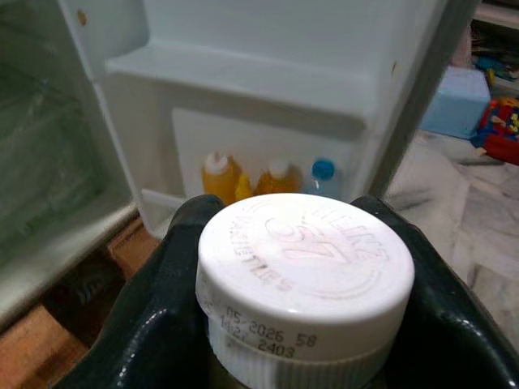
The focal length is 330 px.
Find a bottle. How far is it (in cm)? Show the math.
Position in the image: (220, 172)
Edges: (202, 174), (236, 182)
Apparent size = sqrt((236 - 202)**2 + (182 - 174)**2) = 35 px
True size ~ 5.4 cm
Distance from the camera = focal length * true size / apparent size = 330 * 5.4 / 35 = 50.9 cm
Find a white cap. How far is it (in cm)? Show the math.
Position in the image: (305, 279)
Edges: (196, 291), (409, 291)
Apparent size = 409 - 196 = 213 px
True size ~ 3.8 cm
Distance from the camera = focal length * true size / apparent size = 330 * 3.8 / 213 = 5.9 cm
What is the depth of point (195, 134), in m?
0.520
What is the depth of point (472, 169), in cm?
123.4
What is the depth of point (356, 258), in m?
0.061
